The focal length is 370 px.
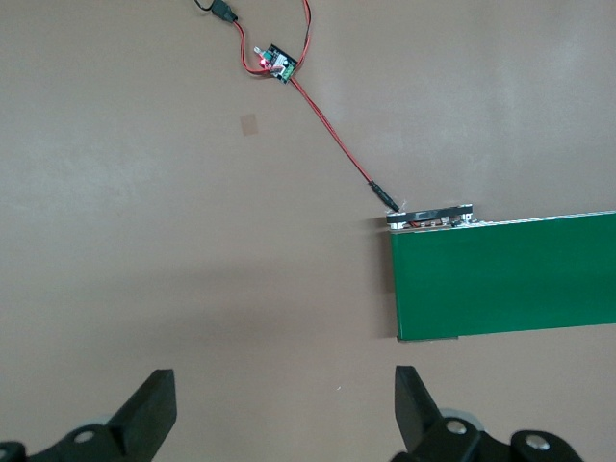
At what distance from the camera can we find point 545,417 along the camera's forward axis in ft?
1.918

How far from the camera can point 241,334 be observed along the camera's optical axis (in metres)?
0.600

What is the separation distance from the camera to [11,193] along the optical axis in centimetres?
59.5

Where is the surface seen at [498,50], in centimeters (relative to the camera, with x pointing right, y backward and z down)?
(26.5, -52.3, -26.2)

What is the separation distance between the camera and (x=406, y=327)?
0.512 metres

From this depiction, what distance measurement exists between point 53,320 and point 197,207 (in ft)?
1.040

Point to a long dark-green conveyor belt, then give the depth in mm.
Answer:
(500, 279), 493 mm

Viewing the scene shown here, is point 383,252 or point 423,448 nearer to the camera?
point 423,448

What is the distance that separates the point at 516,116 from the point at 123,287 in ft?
2.153

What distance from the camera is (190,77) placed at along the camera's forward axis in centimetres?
55.6

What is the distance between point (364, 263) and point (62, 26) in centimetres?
58.0

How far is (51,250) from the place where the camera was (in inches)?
23.76

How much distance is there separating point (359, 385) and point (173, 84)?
551 mm

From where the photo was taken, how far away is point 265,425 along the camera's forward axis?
0.617 meters

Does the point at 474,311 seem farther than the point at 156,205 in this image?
No

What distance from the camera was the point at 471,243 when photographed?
1.612ft

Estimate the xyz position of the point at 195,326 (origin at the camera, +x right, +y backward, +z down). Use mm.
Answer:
(-187, -603, 148)

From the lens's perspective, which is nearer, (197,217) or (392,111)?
(392,111)
